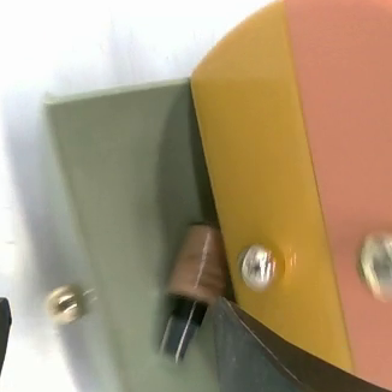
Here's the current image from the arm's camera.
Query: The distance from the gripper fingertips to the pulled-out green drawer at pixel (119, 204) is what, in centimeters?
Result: 13.7
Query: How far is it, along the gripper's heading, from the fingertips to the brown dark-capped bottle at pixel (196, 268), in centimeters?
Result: 8.9
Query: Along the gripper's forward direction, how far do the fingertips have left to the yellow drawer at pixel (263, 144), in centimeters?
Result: 10.9
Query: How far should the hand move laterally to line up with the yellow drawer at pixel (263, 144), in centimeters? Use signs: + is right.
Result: +7.1
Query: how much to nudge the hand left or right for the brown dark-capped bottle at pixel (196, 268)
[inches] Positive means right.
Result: +1.7
